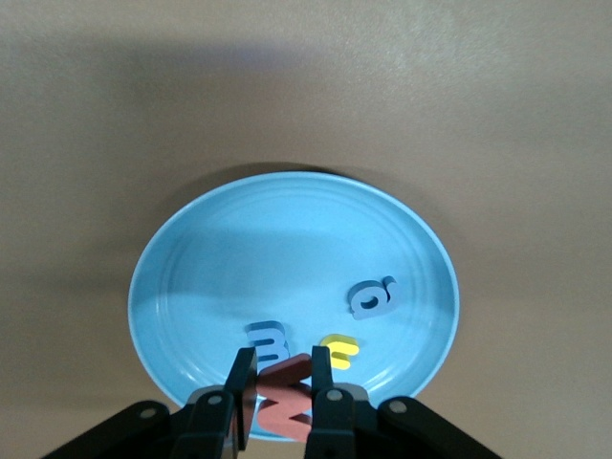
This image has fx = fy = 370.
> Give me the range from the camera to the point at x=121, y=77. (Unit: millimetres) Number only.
188
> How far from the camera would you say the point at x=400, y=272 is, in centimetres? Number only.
23
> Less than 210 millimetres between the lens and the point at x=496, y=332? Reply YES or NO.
NO
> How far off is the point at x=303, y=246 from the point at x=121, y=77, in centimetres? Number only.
13
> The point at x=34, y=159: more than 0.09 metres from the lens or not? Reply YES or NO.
YES
